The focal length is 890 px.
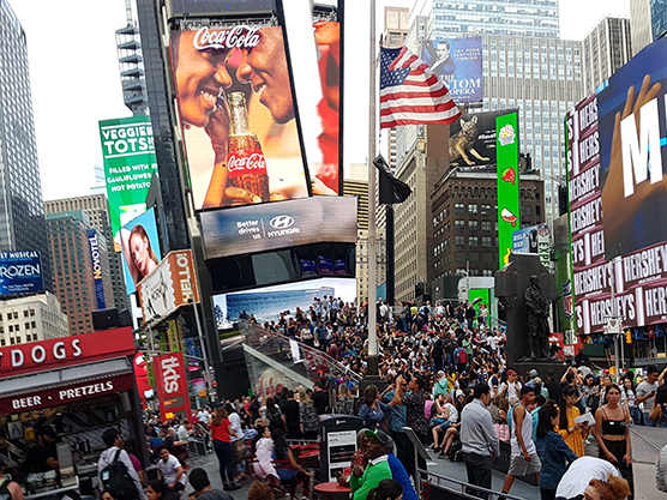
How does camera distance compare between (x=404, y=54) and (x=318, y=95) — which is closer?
(x=404, y=54)

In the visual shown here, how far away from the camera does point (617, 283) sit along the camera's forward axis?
6037cm

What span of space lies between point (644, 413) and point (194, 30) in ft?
152

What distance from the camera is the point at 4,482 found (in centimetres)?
1105

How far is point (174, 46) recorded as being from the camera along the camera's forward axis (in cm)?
5497

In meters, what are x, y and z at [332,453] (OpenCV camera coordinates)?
(-0.01, 2.69, 11.81)

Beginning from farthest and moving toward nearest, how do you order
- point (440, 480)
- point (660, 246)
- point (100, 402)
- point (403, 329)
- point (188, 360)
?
point (188, 360) > point (660, 246) > point (403, 329) > point (100, 402) > point (440, 480)

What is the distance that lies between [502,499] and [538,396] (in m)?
2.98

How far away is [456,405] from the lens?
1960 cm

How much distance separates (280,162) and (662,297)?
24.9 metres

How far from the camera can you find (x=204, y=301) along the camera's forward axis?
190 feet

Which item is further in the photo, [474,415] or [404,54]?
[404,54]

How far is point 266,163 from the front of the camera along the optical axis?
55.6 m

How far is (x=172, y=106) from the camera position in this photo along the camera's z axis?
6087 centimetres

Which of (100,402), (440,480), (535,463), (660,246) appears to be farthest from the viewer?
(660,246)

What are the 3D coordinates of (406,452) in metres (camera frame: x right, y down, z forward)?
(1.07, 2.99, 13.19)

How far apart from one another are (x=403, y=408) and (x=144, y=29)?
52.1m

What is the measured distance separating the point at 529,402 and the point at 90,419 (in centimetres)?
1144

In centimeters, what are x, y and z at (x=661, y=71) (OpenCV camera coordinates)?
(2043, -1113, 5591)

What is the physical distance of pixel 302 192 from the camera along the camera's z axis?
56.3 m

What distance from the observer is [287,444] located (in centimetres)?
1591

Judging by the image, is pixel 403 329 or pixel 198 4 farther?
pixel 198 4

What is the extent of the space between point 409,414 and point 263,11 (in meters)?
46.2
